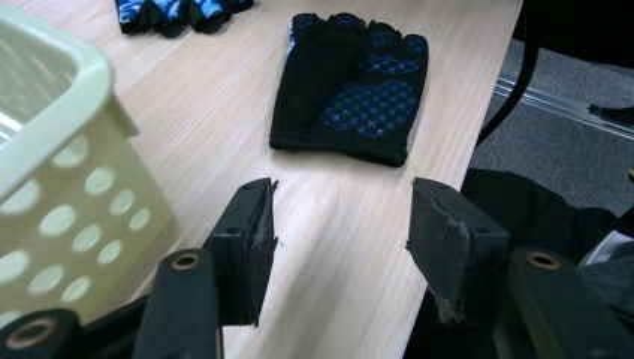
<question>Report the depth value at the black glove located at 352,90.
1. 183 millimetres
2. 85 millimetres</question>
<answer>1</answer>
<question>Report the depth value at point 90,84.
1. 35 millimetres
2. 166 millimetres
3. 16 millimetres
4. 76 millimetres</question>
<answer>4</answer>
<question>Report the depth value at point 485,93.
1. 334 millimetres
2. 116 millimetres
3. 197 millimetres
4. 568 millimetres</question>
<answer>3</answer>
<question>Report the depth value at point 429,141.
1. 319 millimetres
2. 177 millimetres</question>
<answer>2</answer>
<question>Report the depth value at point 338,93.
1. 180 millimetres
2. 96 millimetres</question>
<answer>1</answer>
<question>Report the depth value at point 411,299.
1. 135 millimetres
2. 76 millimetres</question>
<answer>1</answer>
